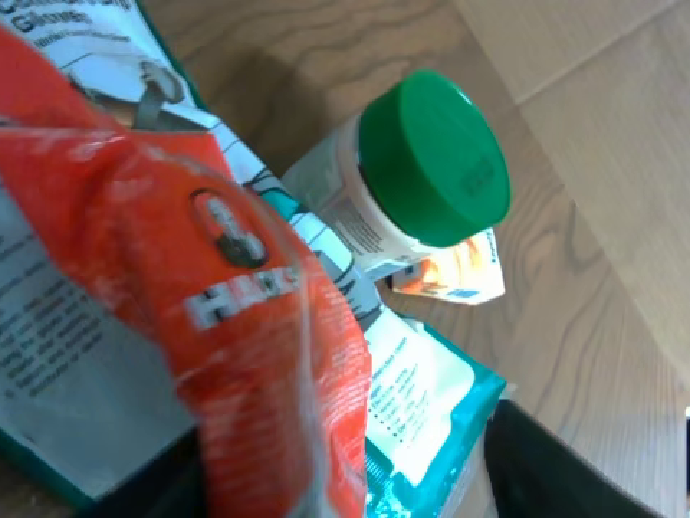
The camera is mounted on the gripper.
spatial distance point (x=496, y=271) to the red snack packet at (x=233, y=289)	22 cm
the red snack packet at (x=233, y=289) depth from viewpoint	8 cm
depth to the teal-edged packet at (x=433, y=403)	19 cm
